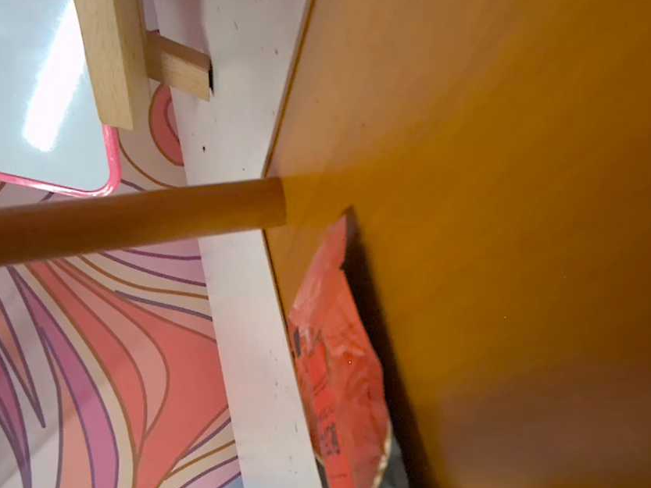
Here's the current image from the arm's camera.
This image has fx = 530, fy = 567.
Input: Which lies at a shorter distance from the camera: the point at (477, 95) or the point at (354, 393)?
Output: point at (477, 95)
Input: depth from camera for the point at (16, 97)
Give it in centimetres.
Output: 32.2
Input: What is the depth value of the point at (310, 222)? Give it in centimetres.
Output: 15.5
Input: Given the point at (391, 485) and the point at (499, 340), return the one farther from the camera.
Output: point at (391, 485)
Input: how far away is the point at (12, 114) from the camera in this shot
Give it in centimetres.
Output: 33.0
